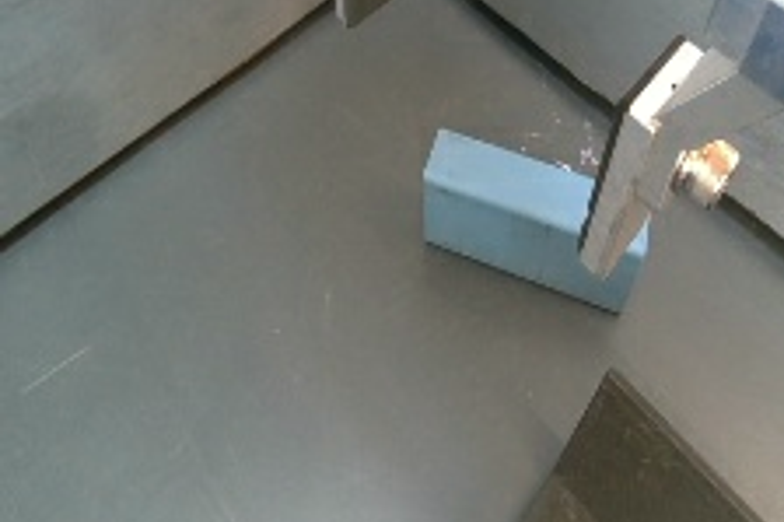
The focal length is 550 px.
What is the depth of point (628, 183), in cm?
11.7
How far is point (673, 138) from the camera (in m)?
0.107
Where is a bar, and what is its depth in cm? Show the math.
Location: (530, 211)
Edges: (424, 177), (643, 260)
Size in the image = sqrt((643 - 424)^2 + (260 - 177)^2) = 234 px
Physical size: about 9.9 cm
Depth = focal length * physical size / size in the image = 550 * 9.9 / 234 = 23.3 cm
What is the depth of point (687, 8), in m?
0.294
